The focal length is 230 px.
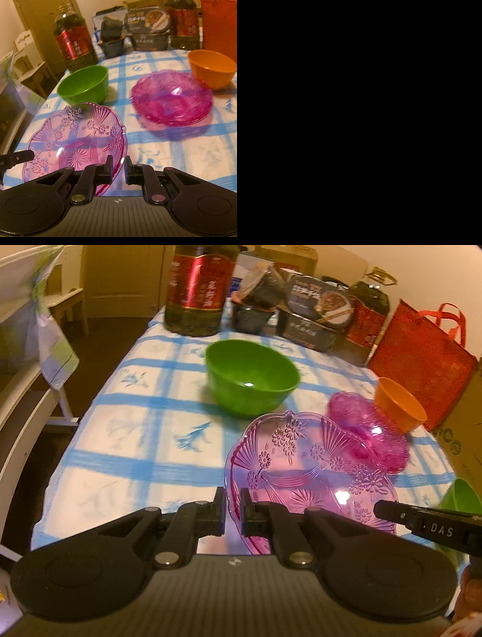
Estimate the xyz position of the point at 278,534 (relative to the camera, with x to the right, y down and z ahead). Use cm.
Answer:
(1.3, 3.3, 7.5)

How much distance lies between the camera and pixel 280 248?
1124 millimetres

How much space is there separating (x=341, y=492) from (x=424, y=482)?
32.5 cm

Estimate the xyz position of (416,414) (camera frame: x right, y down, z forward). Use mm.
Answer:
(431, -61, 439)

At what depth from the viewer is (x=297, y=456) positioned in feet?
0.763

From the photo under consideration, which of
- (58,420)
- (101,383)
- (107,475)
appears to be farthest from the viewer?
(101,383)

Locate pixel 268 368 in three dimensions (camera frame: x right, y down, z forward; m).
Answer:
(0.050, -0.128, 0.390)

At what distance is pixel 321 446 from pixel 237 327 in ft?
1.642

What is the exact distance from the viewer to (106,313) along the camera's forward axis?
60.72 inches

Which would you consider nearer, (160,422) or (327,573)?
(327,573)

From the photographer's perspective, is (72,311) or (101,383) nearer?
(101,383)

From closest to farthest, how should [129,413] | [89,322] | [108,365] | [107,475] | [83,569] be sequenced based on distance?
[83,569] → [107,475] → [129,413] → [108,365] → [89,322]

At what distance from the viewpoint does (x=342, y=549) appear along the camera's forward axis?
0.203 feet

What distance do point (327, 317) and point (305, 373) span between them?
0.769 ft

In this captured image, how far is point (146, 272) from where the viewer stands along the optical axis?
1356 mm

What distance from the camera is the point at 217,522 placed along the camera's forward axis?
9.6 cm

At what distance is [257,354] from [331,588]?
393 mm

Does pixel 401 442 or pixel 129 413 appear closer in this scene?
pixel 129 413

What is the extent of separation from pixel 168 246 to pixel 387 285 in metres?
1.594

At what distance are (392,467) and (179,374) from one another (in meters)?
0.403

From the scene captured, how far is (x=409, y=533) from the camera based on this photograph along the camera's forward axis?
10.90 inches

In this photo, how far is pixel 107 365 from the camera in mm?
1142

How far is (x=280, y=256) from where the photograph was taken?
116.9cm
